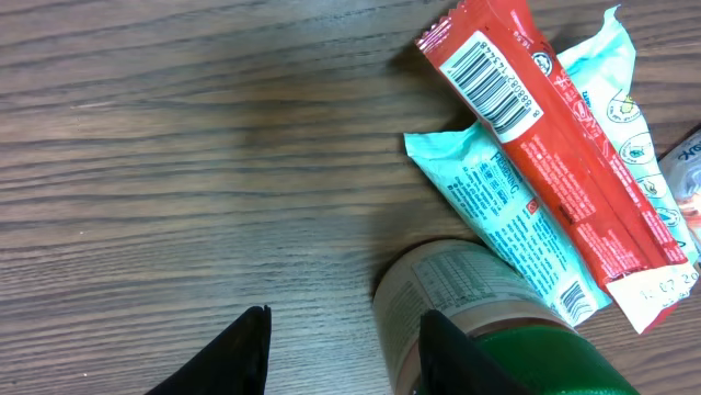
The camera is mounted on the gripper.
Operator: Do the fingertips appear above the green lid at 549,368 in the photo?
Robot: Yes.
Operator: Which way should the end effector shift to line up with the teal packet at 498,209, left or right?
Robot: To grasp the teal packet at 498,209, the jaws have to slide right.
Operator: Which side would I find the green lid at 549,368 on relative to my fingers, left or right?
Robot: With the gripper as reference, the green lid at 549,368 sits to the right.
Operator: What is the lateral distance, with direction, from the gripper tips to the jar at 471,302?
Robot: Taken left-right from the claw, the jar at 471,302 is located 4.0cm right.
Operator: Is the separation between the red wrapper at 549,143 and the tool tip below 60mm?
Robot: no
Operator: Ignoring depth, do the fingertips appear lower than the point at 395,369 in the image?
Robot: No.
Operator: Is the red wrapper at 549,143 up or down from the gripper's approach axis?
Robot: In gripper coordinates, the vertical direction toward the red wrapper at 549,143 is up.
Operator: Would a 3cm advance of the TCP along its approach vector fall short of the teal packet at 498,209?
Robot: yes
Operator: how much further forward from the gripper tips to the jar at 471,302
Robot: In the pointing direction, the distance still to close between the jaws and the jar at 471,302 is 1.8cm.
